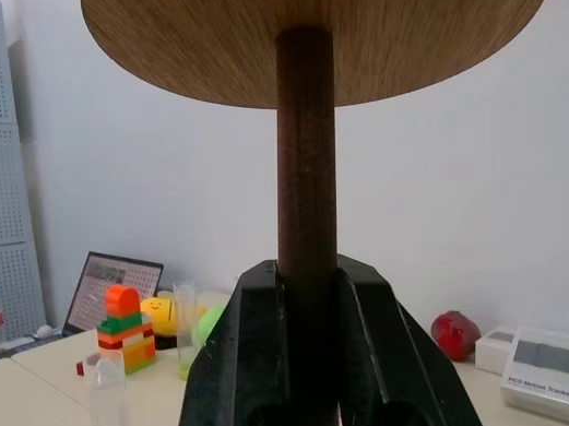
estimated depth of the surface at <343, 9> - 0.085 meters
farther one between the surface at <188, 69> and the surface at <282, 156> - the surface at <188, 69>
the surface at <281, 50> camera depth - 0.092 meters
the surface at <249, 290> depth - 0.072 meters
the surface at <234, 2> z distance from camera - 0.082 meters
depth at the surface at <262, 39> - 0.095 meters
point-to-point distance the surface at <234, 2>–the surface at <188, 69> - 0.031 meters
